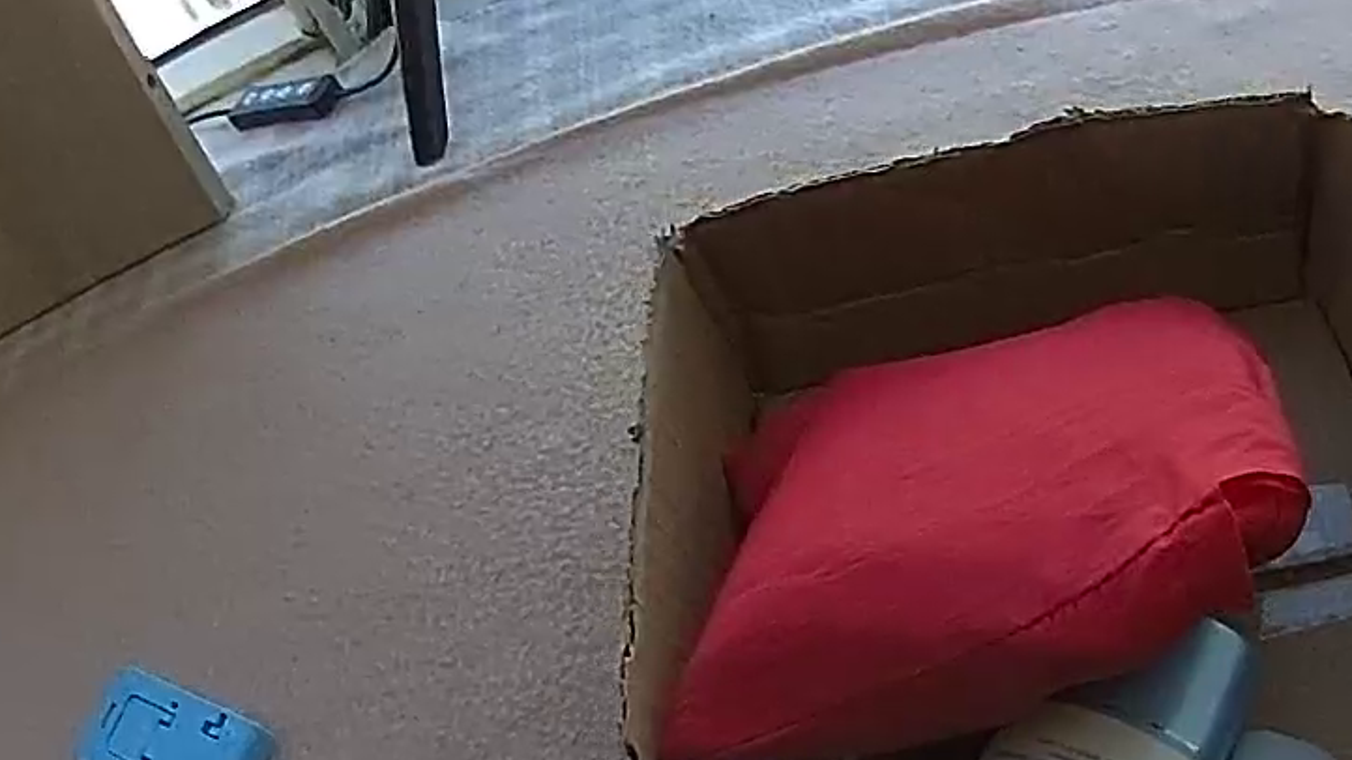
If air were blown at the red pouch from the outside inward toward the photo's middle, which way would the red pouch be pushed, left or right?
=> left
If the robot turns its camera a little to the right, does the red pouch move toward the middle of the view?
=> yes
